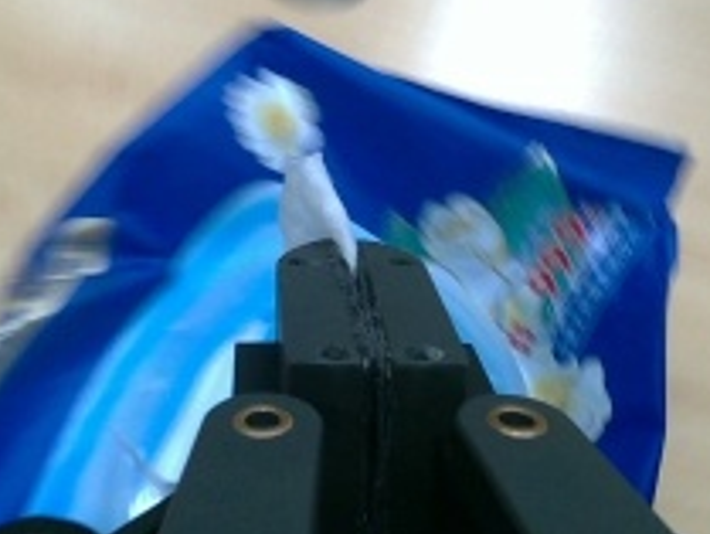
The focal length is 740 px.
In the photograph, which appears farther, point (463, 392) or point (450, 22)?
point (450, 22)

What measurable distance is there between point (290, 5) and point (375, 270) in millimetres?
229

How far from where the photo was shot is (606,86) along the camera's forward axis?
0.987 ft

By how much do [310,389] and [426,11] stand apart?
0.870 feet

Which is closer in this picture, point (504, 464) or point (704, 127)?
point (504, 464)

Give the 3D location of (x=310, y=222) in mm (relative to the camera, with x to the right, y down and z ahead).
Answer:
(-8, -8, 127)

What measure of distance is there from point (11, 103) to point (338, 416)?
0.209 metres

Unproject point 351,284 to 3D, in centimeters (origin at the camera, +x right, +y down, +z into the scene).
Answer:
(-0.1, 0.2, 9.8)

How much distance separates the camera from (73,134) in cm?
23.6

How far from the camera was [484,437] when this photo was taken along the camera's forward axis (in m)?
0.070

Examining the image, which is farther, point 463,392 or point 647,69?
point 647,69

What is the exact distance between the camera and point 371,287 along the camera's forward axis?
9.4 cm

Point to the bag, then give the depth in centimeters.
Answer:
(514, 215), 19.0 centimeters

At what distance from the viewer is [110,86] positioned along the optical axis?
0.829 ft

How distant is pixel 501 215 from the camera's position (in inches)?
7.49

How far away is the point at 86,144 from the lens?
234 millimetres

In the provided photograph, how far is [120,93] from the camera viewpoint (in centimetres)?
25.1
